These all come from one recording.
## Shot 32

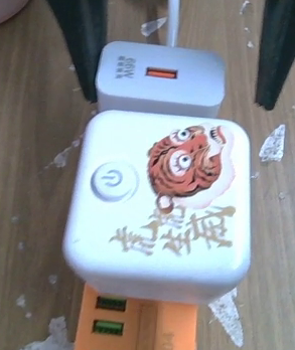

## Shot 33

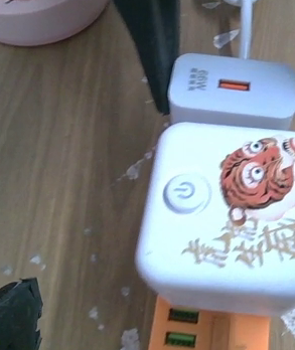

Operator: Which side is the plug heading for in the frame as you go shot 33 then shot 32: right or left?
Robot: Left
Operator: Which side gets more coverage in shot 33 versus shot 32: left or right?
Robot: Left
